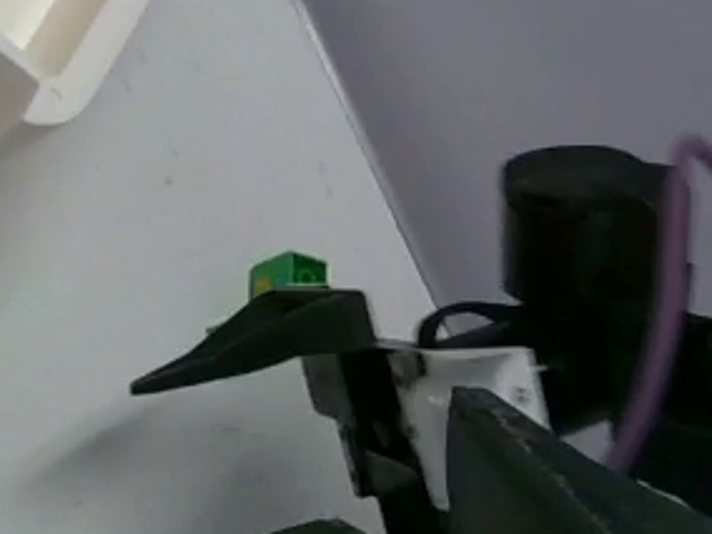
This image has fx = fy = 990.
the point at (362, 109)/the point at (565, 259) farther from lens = point at (362, 109)
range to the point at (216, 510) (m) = 0.579
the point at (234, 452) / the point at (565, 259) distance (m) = 0.283
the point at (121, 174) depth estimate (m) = 0.592
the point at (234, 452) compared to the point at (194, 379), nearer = point at (194, 379)
